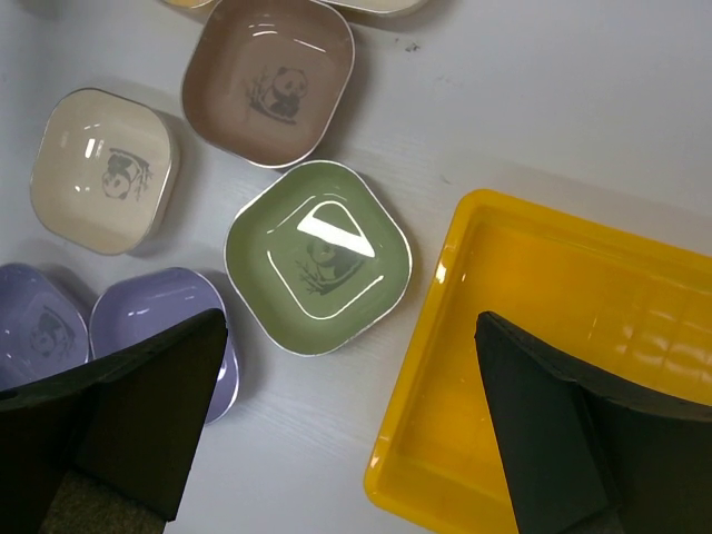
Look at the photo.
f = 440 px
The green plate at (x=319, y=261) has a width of 14cm.
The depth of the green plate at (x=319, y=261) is 39cm.
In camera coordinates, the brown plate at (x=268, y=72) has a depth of 40cm.
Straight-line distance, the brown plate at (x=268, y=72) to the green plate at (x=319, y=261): 18cm.
